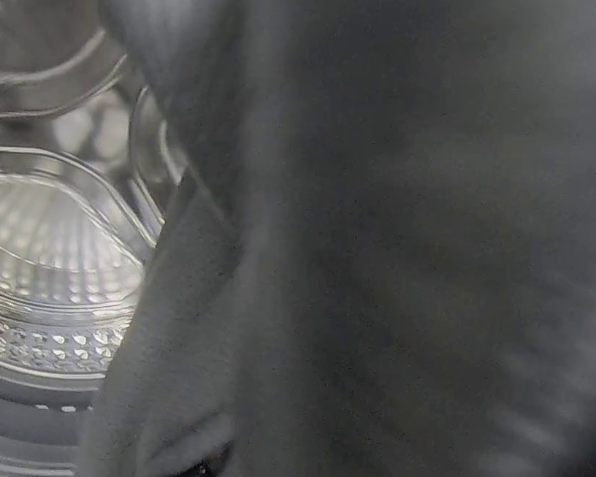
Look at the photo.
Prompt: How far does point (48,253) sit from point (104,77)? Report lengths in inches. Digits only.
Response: 8.0

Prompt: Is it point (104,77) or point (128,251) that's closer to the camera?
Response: point (104,77)

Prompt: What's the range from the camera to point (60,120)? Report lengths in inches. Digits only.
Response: 14.8

